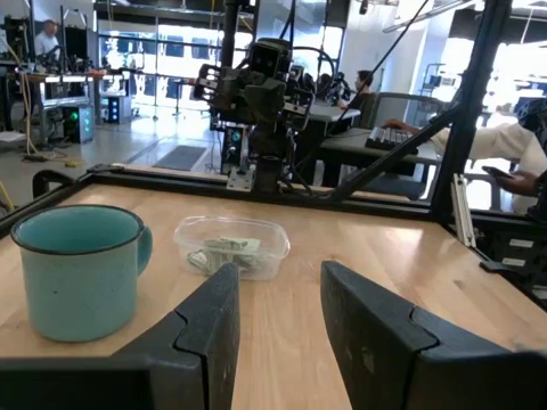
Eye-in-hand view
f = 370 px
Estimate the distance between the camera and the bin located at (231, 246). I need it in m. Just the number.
0.46
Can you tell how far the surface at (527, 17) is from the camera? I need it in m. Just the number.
4.46
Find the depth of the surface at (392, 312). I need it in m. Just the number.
0.07
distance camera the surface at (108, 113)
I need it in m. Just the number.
4.60
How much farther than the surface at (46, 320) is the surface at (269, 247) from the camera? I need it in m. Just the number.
0.19
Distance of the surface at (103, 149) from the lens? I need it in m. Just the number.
3.76
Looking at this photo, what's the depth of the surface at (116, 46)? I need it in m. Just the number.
4.46
